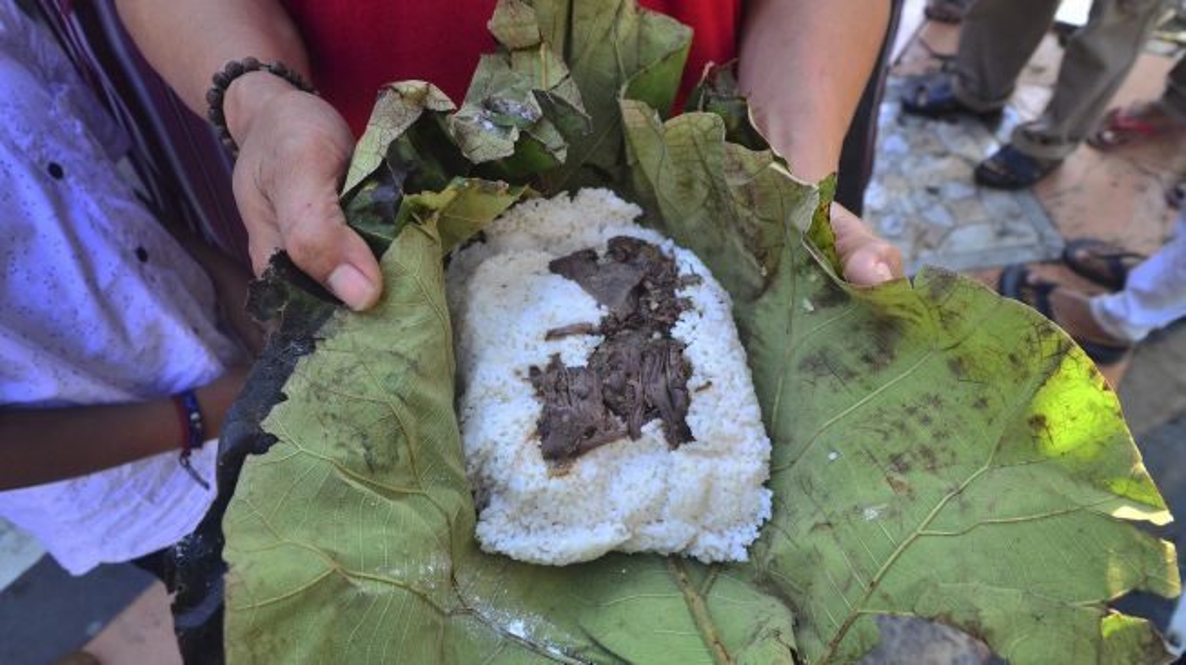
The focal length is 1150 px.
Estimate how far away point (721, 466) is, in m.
0.66
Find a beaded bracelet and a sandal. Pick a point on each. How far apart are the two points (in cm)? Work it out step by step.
Beaded bracelet: pixel (231, 77), depth ~ 74.3 cm
Sandal: pixel (1041, 304), depth ~ 155.7 cm
Gap across the image ~ 85.0 cm
Depth gap = 155.7 - 74.3 = 81.4 cm
Total distance = sqrt(gap across the image**2 + depth gap**2) = sqrt(85.0**2 + 81.4**2) = 117.7 cm
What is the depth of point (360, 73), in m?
0.81
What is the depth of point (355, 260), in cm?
61.8
